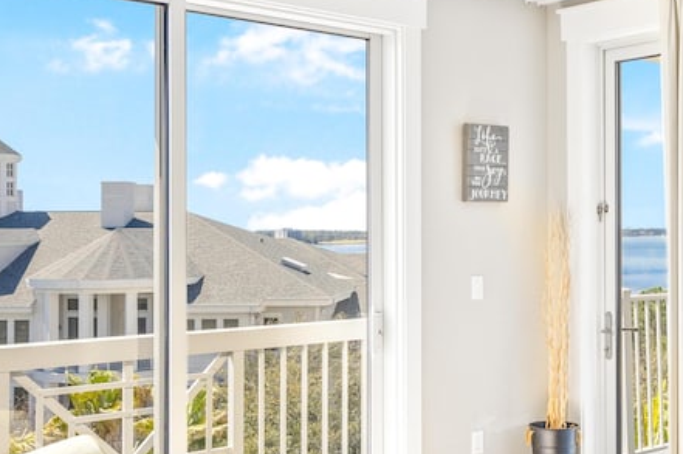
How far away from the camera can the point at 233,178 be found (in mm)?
3586

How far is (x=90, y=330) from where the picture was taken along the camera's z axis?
10.4 ft

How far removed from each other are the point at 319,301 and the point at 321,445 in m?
0.62

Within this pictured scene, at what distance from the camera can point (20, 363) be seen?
3.02 m

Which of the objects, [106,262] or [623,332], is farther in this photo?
[623,332]

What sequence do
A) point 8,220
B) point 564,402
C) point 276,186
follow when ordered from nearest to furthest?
point 8,220 < point 276,186 < point 564,402

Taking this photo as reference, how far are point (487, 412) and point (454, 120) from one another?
54.5 inches

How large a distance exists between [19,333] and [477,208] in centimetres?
220

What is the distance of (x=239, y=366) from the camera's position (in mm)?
3601

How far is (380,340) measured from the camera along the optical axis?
402cm

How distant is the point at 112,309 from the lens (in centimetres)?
323

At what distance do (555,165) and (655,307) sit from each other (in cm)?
84

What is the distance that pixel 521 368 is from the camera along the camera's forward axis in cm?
450

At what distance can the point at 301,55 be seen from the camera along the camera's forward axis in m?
3.83

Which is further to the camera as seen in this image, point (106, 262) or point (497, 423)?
point (497, 423)

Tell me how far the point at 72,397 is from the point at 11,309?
379mm

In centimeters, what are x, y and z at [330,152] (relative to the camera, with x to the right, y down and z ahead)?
(-5, -31, 391)

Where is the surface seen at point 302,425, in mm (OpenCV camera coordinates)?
(-163, 835, 3838)

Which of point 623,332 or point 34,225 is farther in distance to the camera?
point 623,332

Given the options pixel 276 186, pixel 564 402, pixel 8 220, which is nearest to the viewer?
pixel 8 220

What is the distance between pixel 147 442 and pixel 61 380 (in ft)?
1.36

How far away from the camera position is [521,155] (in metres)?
4.53

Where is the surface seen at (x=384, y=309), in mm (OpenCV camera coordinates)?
(190, 362, 4043)
